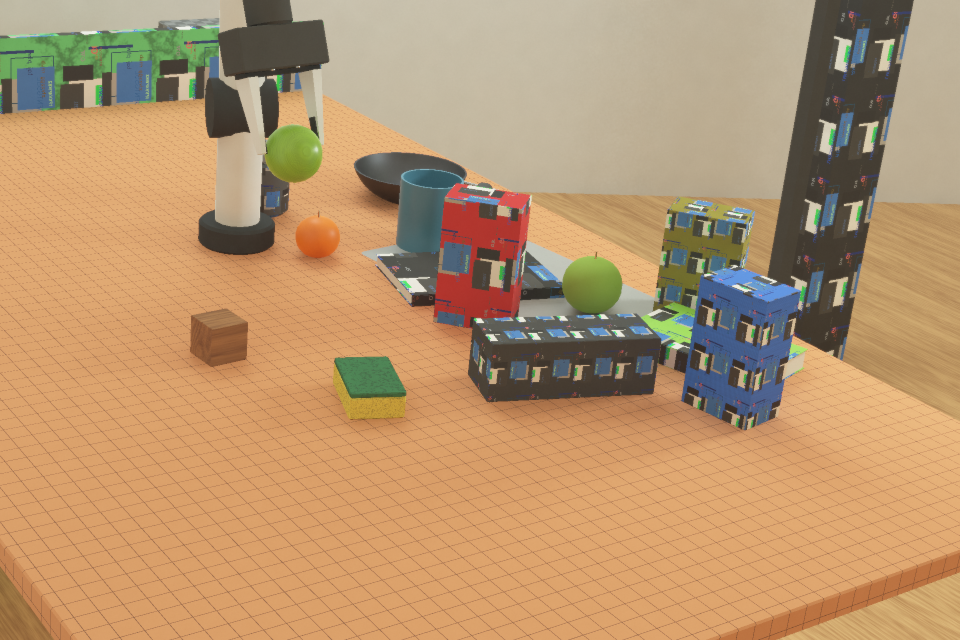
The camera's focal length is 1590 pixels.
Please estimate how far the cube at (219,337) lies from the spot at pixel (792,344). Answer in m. About 0.72 metres apart.
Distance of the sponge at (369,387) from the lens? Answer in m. Approximately 1.78 metres.
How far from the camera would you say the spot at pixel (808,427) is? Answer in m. It's 1.87 metres away.
